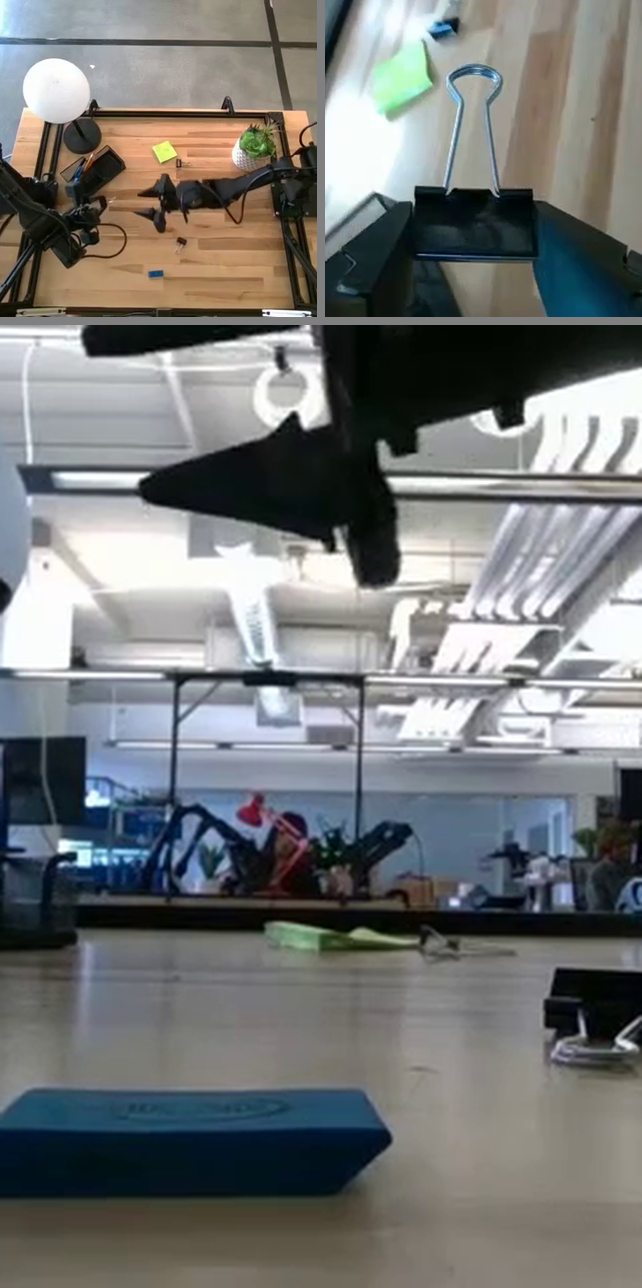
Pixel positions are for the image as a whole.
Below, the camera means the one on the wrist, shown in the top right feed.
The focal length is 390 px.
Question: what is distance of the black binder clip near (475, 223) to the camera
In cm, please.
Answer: 10.3 cm

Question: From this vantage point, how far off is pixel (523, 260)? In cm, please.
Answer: 10.2 cm

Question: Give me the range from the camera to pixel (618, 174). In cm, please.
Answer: 28.0 cm

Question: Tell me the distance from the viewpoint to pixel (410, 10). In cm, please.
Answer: 49.2 cm

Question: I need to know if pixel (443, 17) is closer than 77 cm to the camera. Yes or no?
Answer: yes

